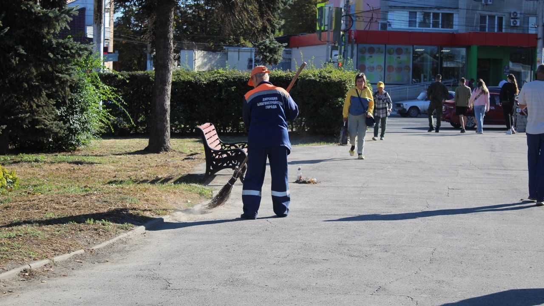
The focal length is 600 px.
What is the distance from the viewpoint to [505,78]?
4647 centimetres

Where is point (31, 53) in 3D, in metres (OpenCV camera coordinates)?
(-5.12, -2.11, 12.69)

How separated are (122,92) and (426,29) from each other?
115ft

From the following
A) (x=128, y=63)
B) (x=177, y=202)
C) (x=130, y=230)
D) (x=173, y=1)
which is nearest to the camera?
(x=130, y=230)

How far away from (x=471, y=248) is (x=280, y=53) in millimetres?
11504

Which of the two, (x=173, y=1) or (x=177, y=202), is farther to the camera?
(x=173, y=1)

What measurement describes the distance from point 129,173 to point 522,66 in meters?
43.1

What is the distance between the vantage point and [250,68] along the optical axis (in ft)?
137

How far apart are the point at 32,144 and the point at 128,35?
36.9 metres

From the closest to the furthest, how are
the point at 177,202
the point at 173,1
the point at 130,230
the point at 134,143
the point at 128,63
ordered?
the point at 130,230, the point at 177,202, the point at 173,1, the point at 134,143, the point at 128,63

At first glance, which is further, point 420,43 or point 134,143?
point 420,43

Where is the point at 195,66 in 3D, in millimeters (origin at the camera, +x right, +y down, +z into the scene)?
(-4953, -5643, 38656)

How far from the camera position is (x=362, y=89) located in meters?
13.0

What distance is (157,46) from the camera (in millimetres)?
14195

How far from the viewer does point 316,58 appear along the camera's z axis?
4775 centimetres

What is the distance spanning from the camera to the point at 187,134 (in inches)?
747

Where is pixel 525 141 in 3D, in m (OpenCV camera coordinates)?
(7.35, -0.33, 17.27)

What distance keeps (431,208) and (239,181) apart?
3648mm

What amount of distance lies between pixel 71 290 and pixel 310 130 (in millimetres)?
12950

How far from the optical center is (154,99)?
14383 mm

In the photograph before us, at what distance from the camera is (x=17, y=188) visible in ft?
31.2

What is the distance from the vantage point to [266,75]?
7.76 m

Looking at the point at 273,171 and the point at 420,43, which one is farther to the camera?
the point at 420,43
